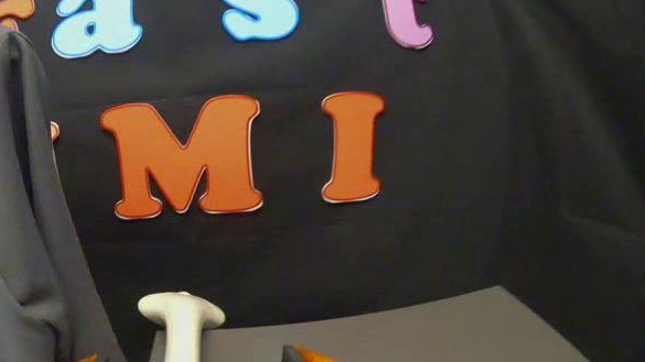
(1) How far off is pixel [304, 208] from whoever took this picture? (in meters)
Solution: It's 1.019 meters away.
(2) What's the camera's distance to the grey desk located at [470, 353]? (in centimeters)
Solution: It's 40.3 centimeters away.
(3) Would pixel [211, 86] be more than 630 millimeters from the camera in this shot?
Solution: Yes
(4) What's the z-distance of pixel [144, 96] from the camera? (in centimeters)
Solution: The depth is 80.7 centimeters.
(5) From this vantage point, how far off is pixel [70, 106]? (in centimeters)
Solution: Around 73.9 centimeters.
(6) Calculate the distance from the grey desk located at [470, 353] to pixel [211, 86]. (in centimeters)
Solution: Straight line: 84.8 centimeters.
